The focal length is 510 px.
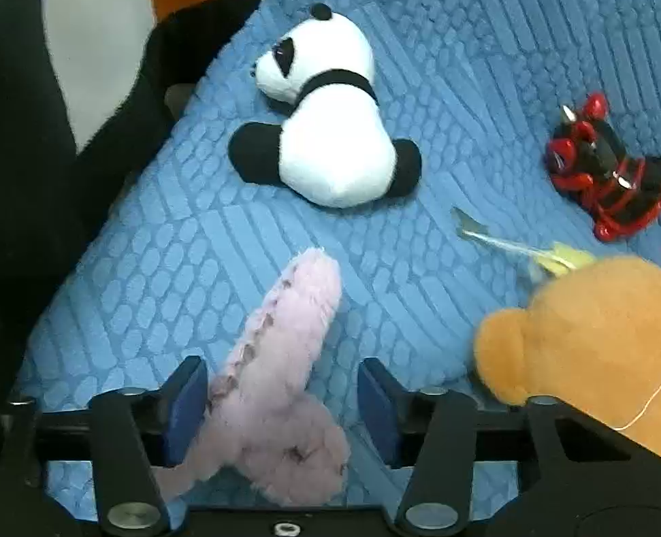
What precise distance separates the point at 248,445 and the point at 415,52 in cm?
27.1

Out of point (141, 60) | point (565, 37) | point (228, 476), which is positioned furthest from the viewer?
point (565, 37)

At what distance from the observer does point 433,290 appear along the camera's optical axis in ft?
0.837

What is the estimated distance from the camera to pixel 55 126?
0.559 feet

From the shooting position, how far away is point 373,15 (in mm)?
299

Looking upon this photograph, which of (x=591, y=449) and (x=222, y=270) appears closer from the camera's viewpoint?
(x=591, y=449)

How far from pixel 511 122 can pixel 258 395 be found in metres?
0.274

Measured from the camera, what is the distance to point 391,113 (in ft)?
1.040

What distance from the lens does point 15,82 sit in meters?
0.138

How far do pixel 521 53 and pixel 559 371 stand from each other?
0.717 ft

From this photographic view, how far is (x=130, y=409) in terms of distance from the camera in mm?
95

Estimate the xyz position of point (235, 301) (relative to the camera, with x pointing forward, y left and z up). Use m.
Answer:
(0.220, 0.041, -0.014)

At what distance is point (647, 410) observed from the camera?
0.158 m

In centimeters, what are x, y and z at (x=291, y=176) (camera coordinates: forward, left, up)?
(23.9, 1.8, 4.3)

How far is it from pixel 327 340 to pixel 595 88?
10.04 inches

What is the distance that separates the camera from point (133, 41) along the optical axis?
21.8 cm

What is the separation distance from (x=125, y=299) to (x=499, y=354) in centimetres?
16.0

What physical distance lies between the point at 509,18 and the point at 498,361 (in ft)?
0.708

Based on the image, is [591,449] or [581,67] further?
[581,67]

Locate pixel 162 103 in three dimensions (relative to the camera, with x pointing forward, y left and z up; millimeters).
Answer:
(255, 89, 88)

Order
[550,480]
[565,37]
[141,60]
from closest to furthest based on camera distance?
1. [550,480]
2. [141,60]
3. [565,37]

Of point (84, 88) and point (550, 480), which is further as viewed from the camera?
point (84, 88)

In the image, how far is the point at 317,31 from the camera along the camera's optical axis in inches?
9.66
